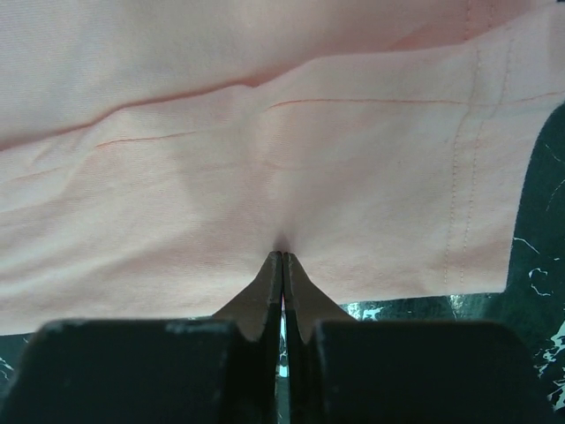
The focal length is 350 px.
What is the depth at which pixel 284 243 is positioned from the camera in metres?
0.155

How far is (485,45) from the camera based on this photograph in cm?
10.6

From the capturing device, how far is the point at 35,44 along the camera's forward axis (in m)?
0.117

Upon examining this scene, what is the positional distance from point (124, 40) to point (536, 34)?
0.425ft

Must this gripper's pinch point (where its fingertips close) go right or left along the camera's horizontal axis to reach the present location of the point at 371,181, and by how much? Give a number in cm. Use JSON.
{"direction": "right", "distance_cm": 3.5}

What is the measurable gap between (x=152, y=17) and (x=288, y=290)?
9.6 centimetres

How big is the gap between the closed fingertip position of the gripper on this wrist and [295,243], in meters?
0.011

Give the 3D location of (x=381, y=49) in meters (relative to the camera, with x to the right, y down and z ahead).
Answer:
(0.031, -0.053, 0.110)

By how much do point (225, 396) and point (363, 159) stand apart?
11.1 centimetres

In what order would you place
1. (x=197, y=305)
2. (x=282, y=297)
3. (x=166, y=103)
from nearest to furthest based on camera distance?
(x=282, y=297), (x=166, y=103), (x=197, y=305)

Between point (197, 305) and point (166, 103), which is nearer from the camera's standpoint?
point (166, 103)

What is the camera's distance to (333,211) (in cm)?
14.5

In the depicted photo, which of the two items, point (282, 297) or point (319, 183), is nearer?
point (282, 297)

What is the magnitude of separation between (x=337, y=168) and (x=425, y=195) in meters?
0.037

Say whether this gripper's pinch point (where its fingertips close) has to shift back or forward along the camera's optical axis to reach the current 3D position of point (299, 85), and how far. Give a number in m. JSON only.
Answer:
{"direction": "back", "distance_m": 0.031}

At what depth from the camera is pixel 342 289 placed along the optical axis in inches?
6.56

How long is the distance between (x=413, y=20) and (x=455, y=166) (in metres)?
0.055

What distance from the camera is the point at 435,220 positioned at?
0.467 feet

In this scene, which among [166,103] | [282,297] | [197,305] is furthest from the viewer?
[197,305]

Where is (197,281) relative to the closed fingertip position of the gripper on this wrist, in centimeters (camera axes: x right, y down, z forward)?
(-4.2, 1.3, 2.2)

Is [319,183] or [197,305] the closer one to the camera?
[319,183]

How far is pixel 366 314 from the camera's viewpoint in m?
0.192

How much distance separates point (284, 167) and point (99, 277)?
0.380ft

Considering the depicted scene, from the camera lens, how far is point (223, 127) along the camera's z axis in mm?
129

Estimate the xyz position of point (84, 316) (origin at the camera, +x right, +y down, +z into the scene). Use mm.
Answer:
(-113, 56, 192)

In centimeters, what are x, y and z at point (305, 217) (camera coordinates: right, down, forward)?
(0.8, 0.1, 14.7)

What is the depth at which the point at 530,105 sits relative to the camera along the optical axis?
0.115 m
